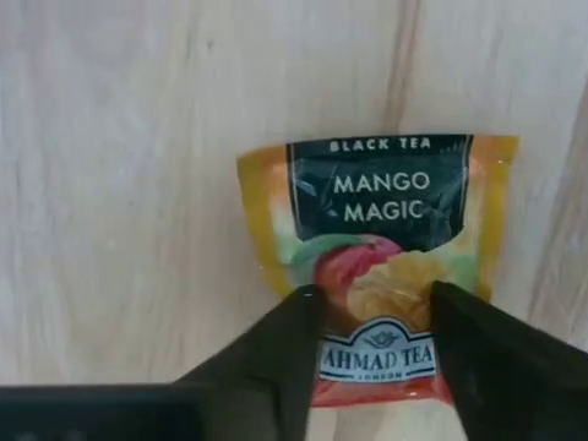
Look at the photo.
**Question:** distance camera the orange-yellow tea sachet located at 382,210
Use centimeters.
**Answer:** about 7.5 centimeters

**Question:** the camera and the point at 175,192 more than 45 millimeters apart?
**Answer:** yes

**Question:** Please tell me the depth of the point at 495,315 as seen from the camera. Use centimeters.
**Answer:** about 7.6 centimeters

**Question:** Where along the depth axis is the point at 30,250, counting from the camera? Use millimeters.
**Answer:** about 93 millimeters

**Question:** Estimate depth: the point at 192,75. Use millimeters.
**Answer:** about 77 millimeters

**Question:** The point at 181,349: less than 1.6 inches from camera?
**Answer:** no

